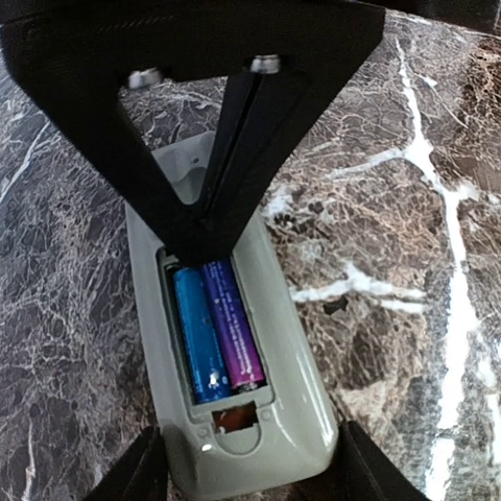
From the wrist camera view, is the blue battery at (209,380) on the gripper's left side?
Yes.
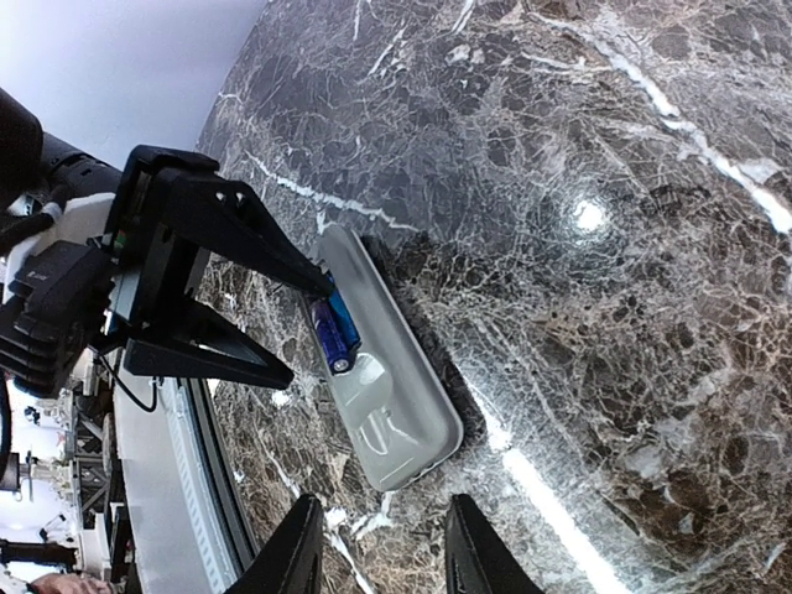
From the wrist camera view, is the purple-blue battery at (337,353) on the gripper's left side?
Yes.
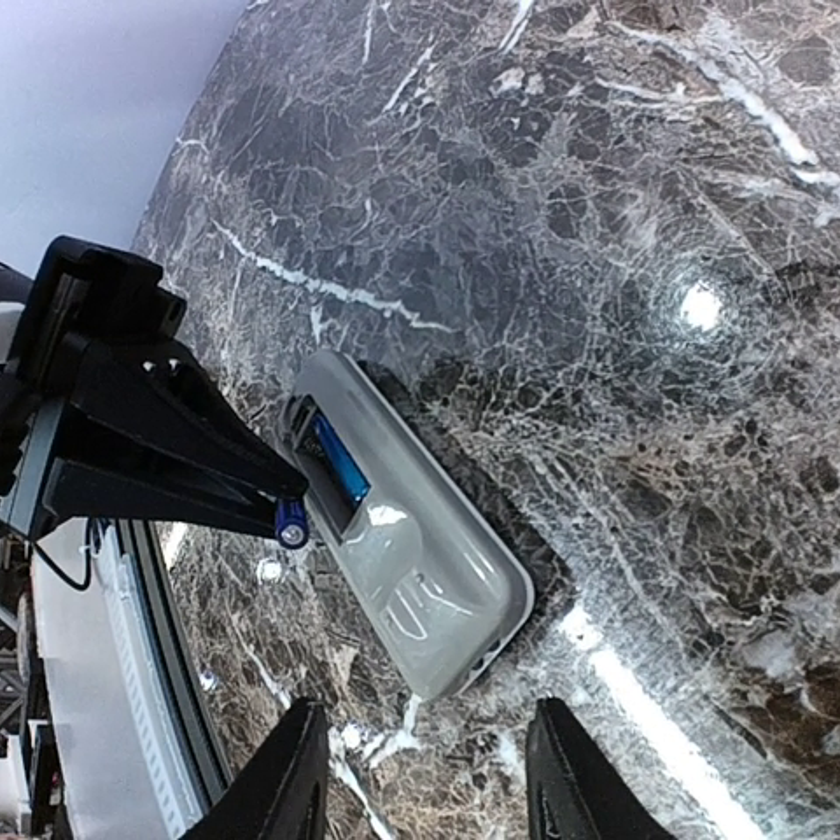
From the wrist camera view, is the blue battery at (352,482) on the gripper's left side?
Yes.
